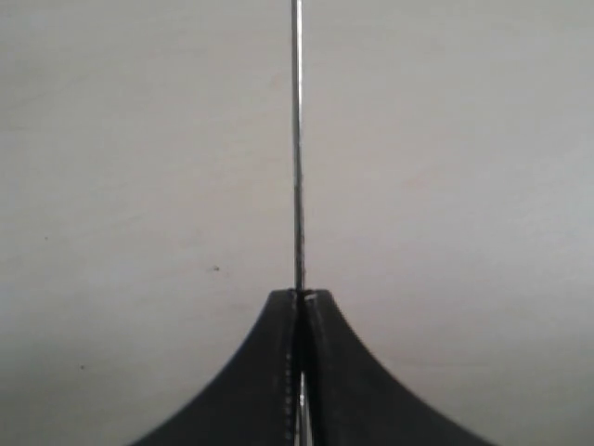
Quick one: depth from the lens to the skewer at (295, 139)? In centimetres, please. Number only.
19.2
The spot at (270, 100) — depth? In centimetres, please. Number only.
19.5
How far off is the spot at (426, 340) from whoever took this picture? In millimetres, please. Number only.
178
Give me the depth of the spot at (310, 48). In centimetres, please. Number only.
20.2
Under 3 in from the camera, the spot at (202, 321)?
no
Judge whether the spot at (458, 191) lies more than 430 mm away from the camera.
no
